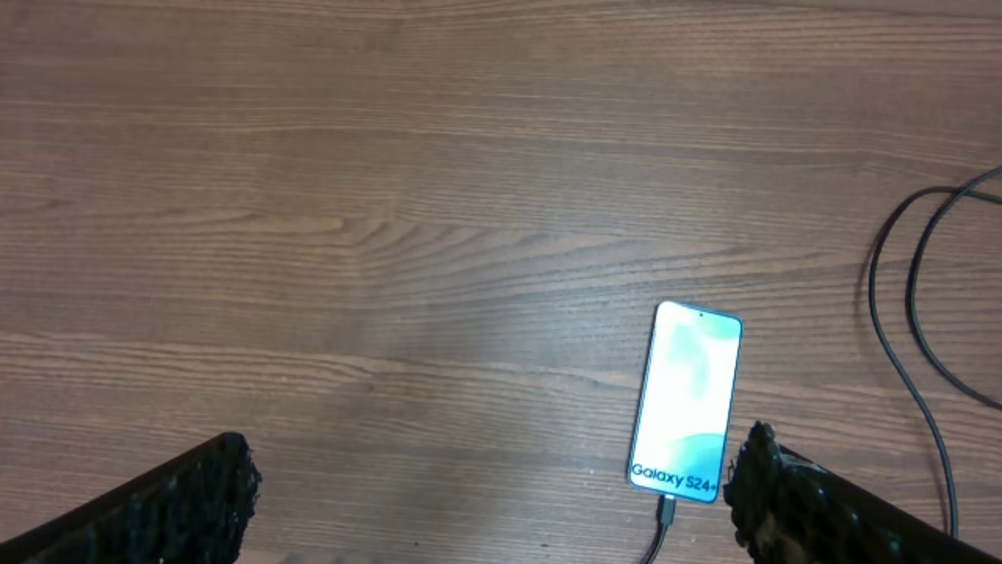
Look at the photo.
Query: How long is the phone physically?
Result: around 0.158 m
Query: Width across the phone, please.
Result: around 0.075 m
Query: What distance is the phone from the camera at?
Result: around 0.428 m
